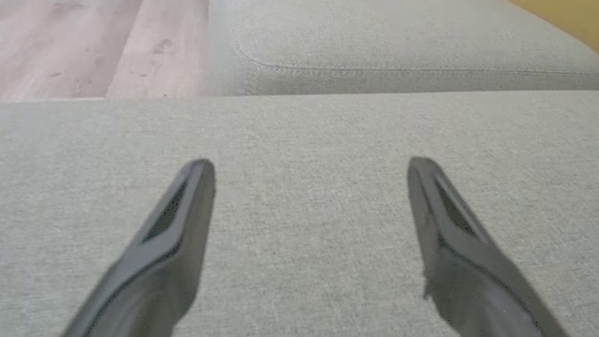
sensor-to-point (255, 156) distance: 29 cm
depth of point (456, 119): 36 cm
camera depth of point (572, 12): 80 cm
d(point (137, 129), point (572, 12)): 79 cm
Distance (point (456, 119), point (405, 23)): 32 cm
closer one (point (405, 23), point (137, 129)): point (137, 129)
